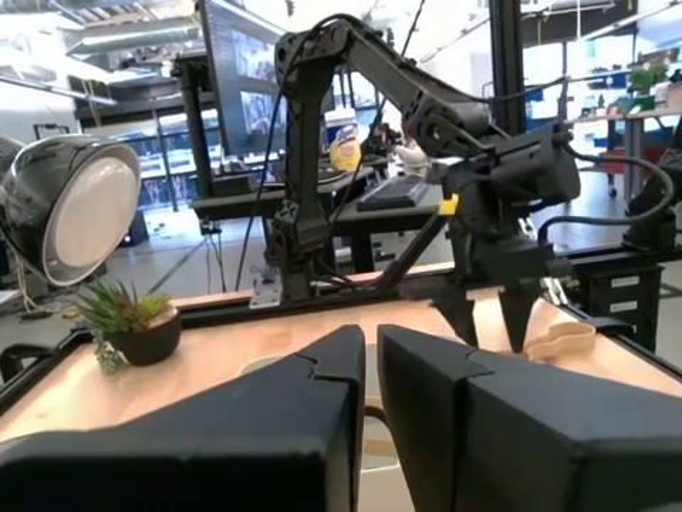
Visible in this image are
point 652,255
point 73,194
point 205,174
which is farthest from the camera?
point 205,174

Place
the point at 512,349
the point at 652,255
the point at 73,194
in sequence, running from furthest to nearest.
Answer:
the point at 652,255 → the point at 512,349 → the point at 73,194

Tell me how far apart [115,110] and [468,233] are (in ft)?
15.827

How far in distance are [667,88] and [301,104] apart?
4.492 meters

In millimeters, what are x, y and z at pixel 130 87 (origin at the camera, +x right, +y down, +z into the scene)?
(-2124, -1692, 4528)

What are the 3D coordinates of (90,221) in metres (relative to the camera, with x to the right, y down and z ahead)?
(-0.200, -0.028, 0.358)

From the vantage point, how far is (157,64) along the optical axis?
14.812ft

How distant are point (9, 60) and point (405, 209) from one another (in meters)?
4.850

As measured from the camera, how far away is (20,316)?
3.660 metres

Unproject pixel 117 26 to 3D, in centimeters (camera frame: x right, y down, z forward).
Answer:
(-218.8, -224.0, 438.6)

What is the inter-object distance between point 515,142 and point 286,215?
14.68 inches

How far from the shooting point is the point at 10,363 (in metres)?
0.644

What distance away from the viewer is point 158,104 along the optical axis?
4.392 meters

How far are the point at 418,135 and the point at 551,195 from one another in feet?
0.486

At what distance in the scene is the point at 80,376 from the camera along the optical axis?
606 mm

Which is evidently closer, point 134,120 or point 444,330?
point 444,330

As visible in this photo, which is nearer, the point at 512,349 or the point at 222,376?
the point at 512,349

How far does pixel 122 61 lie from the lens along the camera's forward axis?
176.26 inches

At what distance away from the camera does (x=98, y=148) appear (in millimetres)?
351

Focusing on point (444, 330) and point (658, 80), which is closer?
point (444, 330)

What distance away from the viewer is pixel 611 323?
56.4 cm

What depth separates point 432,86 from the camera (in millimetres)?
506

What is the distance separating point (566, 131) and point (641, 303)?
0.502 metres
